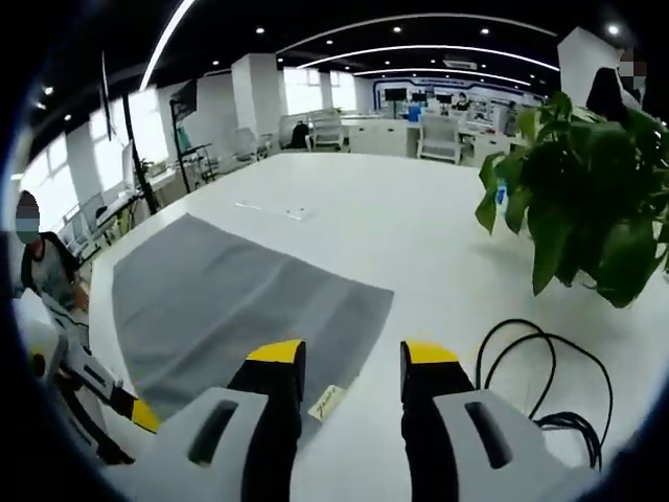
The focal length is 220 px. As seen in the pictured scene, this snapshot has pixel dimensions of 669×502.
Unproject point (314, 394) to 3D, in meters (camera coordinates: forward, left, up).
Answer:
(0.180, 0.031, -0.146)

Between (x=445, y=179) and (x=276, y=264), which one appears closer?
(x=276, y=264)

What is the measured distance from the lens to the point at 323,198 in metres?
0.56

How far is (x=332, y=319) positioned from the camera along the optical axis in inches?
10.17

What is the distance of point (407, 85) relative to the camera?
5.57 metres

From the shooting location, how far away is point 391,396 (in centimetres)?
17.2

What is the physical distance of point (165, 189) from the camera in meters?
1.77

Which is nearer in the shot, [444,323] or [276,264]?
[444,323]

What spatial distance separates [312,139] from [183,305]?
2.81 meters

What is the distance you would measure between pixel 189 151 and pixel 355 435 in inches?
87.79

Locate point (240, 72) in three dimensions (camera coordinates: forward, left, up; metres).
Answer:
(3.141, 2.161, 3.577)

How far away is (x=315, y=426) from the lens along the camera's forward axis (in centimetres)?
15.2

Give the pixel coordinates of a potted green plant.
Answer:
(585, 199)

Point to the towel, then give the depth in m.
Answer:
(230,303), 0.286 m

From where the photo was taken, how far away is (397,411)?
0.16m

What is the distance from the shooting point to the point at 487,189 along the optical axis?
31.4cm

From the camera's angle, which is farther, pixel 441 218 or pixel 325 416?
pixel 441 218

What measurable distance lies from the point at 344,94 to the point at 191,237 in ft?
24.19

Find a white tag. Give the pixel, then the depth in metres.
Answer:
(327, 401), 0.174 metres

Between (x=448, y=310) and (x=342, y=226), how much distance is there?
26.0 cm
